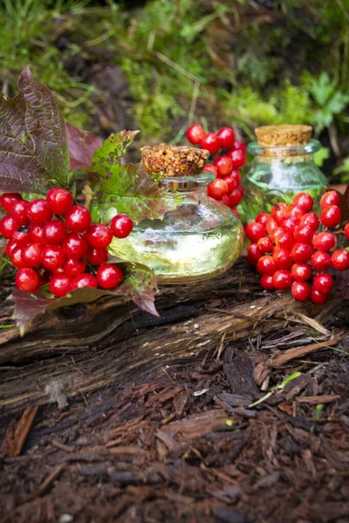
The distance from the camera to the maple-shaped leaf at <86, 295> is 10.8 in.
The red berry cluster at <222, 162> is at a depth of 13.3 in.
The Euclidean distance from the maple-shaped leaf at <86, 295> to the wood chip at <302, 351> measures 3.3 in.
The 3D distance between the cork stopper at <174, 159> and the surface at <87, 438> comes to 4.2 in.
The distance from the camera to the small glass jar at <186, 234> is 12.1 in.
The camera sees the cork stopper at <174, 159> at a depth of 12.0 in.
